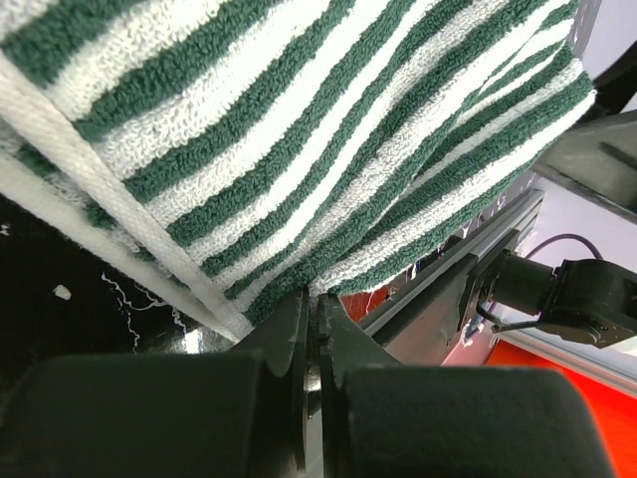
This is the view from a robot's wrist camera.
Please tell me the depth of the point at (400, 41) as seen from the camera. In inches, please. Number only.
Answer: 4.9
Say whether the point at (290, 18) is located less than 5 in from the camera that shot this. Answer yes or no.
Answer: Yes
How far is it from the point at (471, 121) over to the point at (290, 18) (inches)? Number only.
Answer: 4.0
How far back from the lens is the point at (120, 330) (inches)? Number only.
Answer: 4.0
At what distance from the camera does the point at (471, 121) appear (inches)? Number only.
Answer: 6.3
